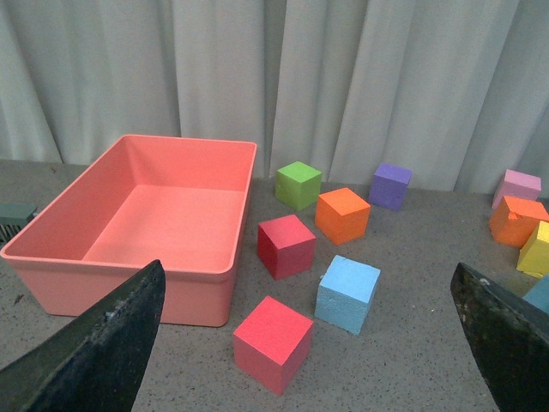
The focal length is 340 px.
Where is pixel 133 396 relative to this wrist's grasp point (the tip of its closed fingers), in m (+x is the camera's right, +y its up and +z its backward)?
(-0.045, -0.027, 0.018)

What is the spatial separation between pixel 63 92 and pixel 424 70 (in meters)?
0.676

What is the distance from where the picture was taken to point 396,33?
55.3 centimetres

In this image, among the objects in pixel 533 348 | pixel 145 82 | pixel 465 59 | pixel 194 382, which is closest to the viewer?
pixel 533 348

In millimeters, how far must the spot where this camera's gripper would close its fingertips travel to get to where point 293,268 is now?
384

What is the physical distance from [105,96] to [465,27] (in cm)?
65.3

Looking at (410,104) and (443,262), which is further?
(410,104)

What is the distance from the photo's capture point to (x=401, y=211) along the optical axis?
2.118 ft

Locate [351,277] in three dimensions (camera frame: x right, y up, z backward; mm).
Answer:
(92, -79, -408)

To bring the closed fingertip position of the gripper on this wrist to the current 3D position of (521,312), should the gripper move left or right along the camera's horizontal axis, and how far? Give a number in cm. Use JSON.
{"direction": "right", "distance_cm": 4.5}

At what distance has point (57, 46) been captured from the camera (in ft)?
2.021

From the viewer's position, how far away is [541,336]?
0.069m

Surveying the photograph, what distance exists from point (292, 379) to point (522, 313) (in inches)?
12.80

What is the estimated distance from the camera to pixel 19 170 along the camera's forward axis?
696mm

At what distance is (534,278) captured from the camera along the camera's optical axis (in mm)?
515

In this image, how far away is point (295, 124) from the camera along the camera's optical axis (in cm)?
64.9

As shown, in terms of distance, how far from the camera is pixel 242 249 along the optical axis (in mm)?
527

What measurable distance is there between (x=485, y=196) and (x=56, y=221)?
2.536ft

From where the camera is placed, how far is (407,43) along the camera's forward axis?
1.899 feet

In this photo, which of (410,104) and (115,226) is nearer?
(115,226)

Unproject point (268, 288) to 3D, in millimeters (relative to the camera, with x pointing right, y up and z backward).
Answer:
(-7, -105, -464)

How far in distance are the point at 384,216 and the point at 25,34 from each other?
0.726 m

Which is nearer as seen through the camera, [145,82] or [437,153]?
[145,82]

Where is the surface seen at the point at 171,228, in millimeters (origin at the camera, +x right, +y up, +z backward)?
(-167, -29, -557)

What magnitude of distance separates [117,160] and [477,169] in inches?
27.51

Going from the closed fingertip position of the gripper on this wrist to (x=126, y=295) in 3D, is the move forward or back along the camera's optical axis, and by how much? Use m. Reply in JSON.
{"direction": "back", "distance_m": 0.022}

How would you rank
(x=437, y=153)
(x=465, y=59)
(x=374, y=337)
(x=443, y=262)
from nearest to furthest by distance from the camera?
(x=374, y=337) → (x=443, y=262) → (x=465, y=59) → (x=437, y=153)
